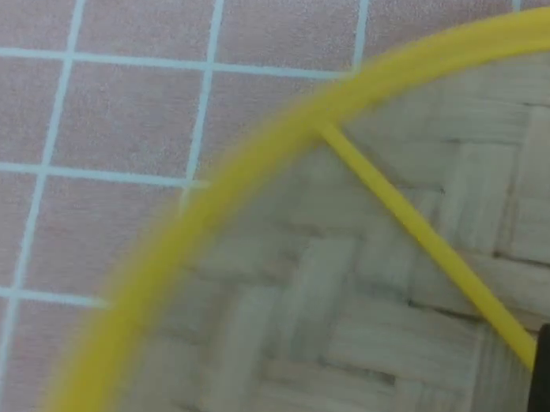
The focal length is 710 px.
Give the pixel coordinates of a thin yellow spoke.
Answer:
(434, 245)

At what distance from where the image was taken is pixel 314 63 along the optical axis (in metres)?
0.24

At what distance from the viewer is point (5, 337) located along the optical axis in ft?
0.80

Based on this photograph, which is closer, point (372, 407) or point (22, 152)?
point (372, 407)

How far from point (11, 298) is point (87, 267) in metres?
0.03

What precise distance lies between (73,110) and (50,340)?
0.08 m

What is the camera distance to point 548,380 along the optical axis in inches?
4.13

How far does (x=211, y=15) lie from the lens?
0.26 meters

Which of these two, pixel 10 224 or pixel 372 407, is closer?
pixel 372 407

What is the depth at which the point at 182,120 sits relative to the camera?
0.817 feet

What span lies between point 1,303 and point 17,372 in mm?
24

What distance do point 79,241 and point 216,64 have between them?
76mm

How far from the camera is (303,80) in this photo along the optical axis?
244 millimetres

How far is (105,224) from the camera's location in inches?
9.64

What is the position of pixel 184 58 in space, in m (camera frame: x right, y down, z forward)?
(-0.032, -0.052, 0.256)

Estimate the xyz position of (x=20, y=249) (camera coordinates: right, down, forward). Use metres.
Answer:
(-0.085, 0.014, 0.250)

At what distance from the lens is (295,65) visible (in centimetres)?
24.6
